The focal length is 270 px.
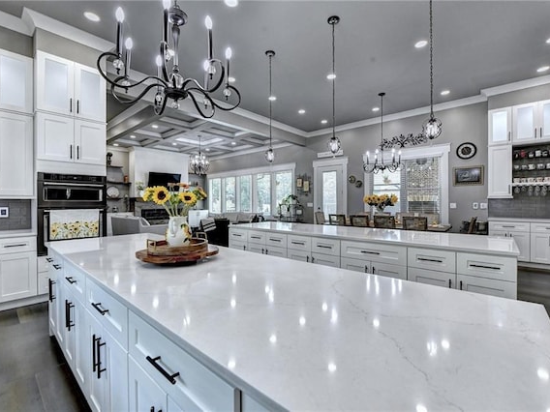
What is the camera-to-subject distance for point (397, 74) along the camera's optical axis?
4564 mm

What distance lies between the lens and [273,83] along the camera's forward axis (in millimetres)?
4902

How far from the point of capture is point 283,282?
50.8 inches

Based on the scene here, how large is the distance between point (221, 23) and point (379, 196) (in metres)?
3.79

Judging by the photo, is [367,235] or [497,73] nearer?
[367,235]

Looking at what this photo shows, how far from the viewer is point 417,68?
433 cm

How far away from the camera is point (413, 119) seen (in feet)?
20.7

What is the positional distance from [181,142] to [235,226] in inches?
248

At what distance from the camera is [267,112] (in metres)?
6.50

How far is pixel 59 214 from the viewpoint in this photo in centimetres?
333

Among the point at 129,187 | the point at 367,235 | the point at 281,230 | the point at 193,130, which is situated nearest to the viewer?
the point at 367,235

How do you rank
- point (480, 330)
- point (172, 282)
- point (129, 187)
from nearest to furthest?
point (480, 330) → point (172, 282) → point (129, 187)

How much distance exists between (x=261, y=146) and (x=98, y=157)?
21.7ft

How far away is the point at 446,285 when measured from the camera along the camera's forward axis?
211 centimetres

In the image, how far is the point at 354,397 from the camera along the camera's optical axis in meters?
0.54

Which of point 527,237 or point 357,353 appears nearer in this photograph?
point 357,353

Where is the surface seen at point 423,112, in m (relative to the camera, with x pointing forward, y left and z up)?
(6.16, -3.44, 2.16)

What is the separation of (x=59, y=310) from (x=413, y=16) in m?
4.64

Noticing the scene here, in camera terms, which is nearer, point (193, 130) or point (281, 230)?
point (281, 230)

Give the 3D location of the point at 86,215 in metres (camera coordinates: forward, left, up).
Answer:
(3.58, 2.55, -0.12)

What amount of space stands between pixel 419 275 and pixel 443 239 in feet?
1.51

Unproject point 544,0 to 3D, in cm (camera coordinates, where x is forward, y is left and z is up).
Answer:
(288, -291, 222)

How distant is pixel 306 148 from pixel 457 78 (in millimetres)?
4432
